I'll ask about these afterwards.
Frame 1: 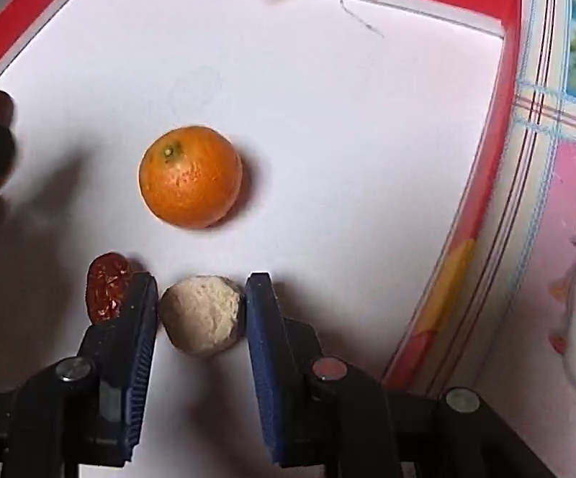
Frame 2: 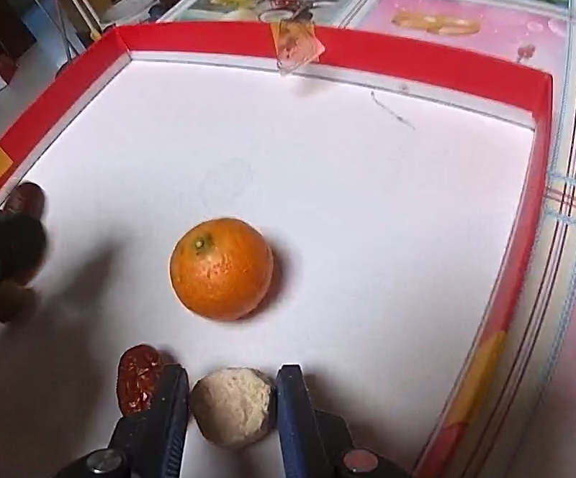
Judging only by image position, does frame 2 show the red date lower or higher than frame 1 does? Lower.
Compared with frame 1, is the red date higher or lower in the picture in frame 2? Lower.
